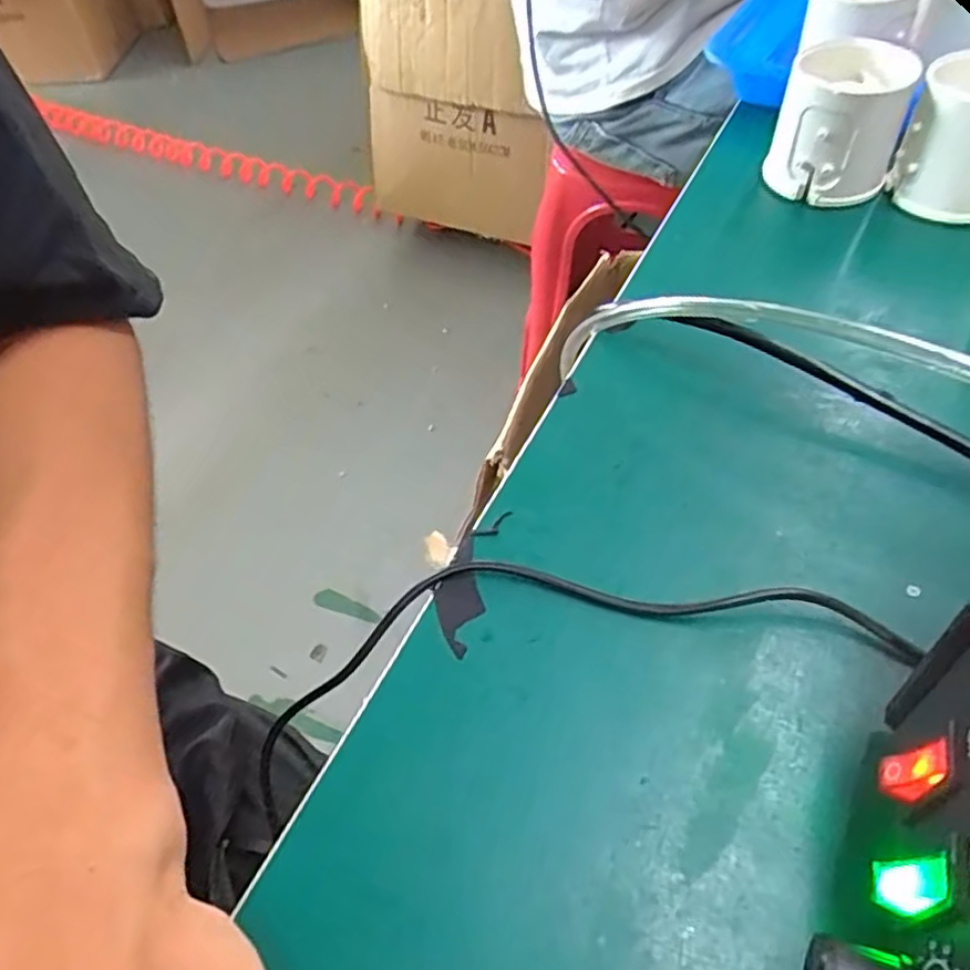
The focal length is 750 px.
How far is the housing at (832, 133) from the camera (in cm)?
35.1
